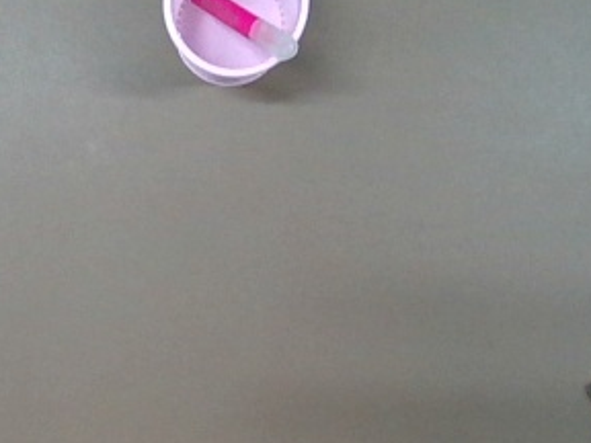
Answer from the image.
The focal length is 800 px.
1. Tell me how far into the scene the point at [255, 429] sits, measured from the camera. Use centimeters.
Approximately 63.2 cm.
2. Tell me how far into the scene the point at [473, 361] sits, measured from the camera. Use centimeters.
Approximately 64.7 cm.
3. Tell me how far into the scene the point at [434, 335] sits, measured from the camera. Use centimeters.
Approximately 64.2 cm.
4. Tell me how far into the scene the point at [97, 212] sits, measured from the camera. Use centimeters.
Approximately 60.6 cm.
5. Tell me how far into the scene the point at [392, 124] sits, measured from the camera. Use centimeters.
Approximately 62.7 cm.
6. Tell me how far into the scene the point at [195, 165] sits, measured from the camera. Use centimeters.
Approximately 61.2 cm.
7. How far away does the point at [111, 259] sit from the point where this was shot, in centimeters?
Approximately 61.0 cm.
